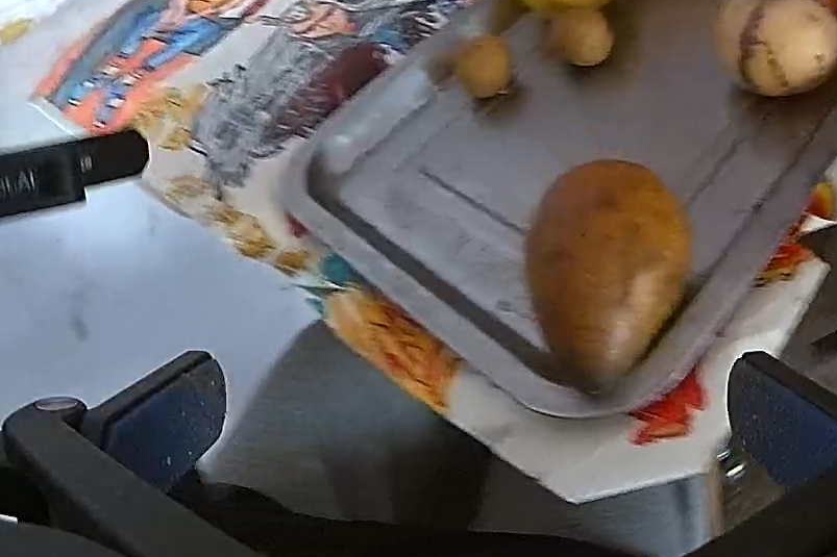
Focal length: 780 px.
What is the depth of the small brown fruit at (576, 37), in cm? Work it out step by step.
Real size: about 2.9 cm
Edges: (549, 36), (613, 40)
Apparent size = sqrt((613 - 549)^2 + (40 - 36)^2) = 64 px
Distance = focal length * real size / apparent size = 780 * 2.9 / 64 = 35.3 cm
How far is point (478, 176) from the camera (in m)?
0.323
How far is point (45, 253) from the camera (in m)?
0.572
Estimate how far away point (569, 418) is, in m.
0.226
